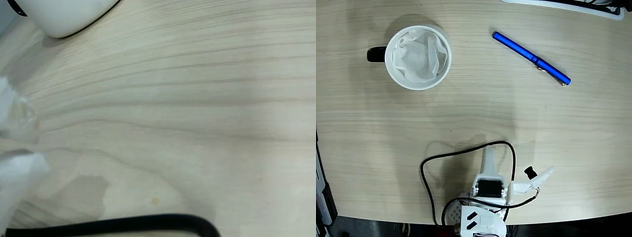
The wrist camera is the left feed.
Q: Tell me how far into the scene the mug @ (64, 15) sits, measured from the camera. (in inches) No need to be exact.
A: approximately 7 inches
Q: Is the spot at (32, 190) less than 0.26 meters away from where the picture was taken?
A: yep
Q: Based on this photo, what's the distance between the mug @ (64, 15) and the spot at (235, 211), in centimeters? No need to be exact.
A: approximately 17 centimeters
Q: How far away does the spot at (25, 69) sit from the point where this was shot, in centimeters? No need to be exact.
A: approximately 21 centimeters
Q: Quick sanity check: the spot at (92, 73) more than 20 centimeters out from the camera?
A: nope
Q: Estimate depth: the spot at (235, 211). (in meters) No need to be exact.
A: approximately 0.07 meters
